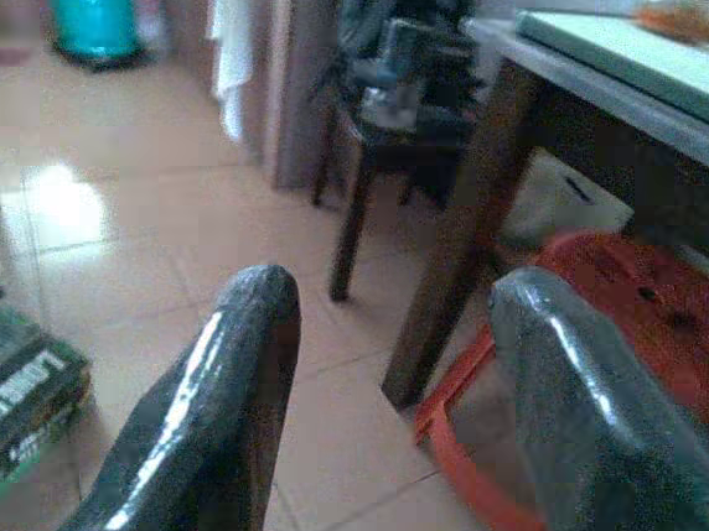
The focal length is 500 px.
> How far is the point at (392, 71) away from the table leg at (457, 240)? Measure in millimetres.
374
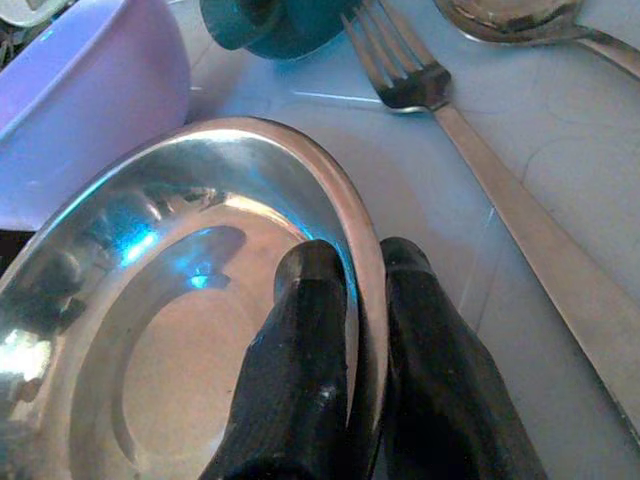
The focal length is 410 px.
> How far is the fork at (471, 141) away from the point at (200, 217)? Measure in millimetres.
99
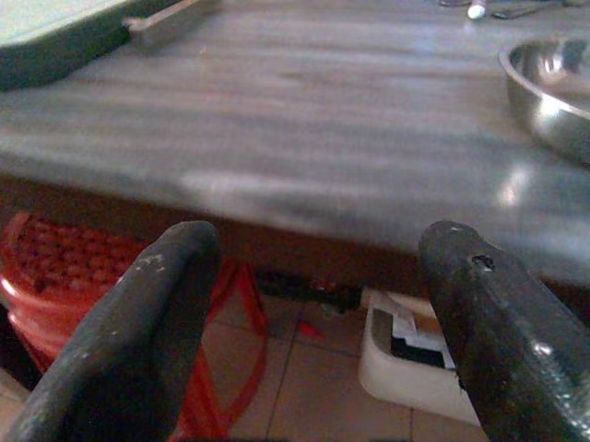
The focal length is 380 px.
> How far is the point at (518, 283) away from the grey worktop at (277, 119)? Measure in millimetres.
134
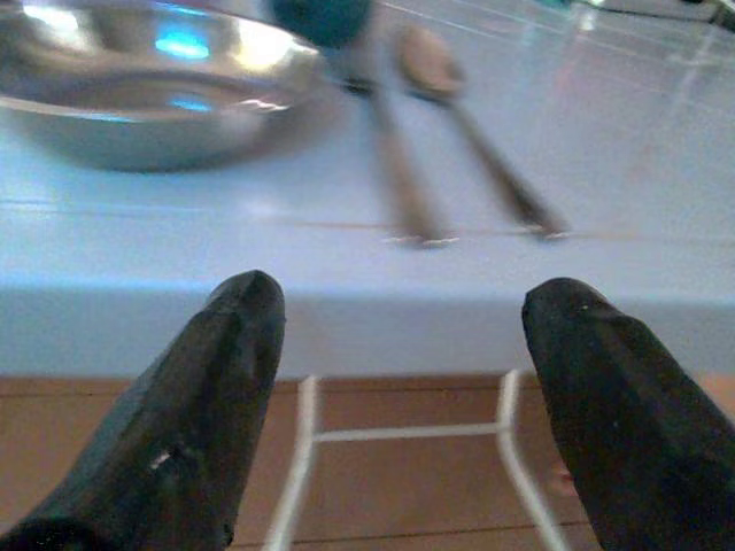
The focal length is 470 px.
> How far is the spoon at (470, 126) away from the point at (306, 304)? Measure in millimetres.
160
